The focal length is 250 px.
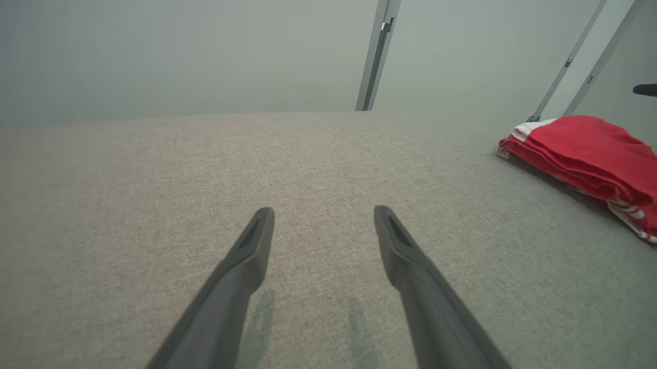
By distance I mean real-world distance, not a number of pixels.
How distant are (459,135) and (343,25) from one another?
0.42m

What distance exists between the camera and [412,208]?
0.21 m

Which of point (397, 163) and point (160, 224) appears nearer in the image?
point (160, 224)

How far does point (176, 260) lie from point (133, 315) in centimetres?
3.4

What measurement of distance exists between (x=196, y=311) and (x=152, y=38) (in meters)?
0.60

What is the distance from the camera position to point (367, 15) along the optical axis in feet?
2.01

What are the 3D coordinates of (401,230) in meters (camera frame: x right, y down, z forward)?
(0.025, 0.012, 0.087)

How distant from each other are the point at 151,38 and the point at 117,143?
36.8 centimetres

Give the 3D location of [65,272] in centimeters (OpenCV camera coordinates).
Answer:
(-14.0, 4.1, 12.6)

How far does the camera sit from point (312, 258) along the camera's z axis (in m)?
0.16

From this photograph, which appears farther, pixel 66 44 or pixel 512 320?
pixel 66 44

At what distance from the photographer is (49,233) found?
0.14 m

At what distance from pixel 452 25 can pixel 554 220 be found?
0.72 metres

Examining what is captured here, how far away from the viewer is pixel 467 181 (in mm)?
262

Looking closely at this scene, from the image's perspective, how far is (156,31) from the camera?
46.0cm

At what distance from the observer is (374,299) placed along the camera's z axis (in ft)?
0.48

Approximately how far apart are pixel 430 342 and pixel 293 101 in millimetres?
682

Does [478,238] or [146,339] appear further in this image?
[478,238]

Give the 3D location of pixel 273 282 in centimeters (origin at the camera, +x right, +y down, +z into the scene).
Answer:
(-3.1, 4.9, 14.3)

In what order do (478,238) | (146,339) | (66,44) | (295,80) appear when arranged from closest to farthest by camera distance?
(146,339), (478,238), (66,44), (295,80)

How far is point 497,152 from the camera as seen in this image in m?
0.34

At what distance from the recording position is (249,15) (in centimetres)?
50.9

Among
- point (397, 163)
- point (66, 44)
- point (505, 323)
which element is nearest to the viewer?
point (505, 323)
